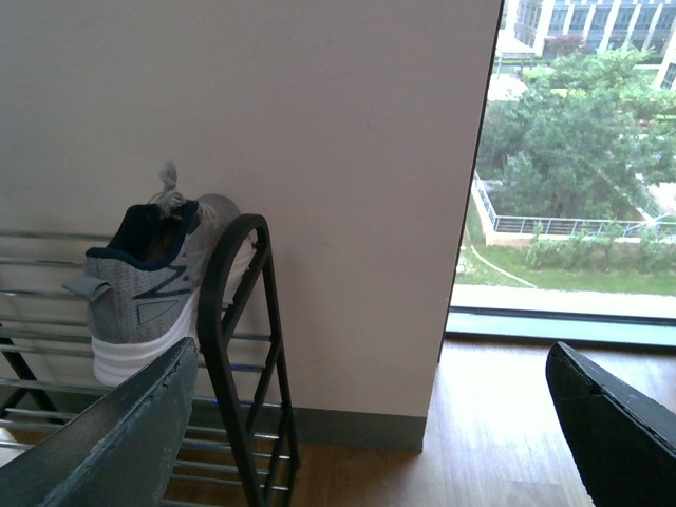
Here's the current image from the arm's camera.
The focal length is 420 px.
With the gripper as reference, the rack at (238,316) sits to the left.
Along where the gripper points, the separation between its tips and the rack at (238,316) is 0.238 m.
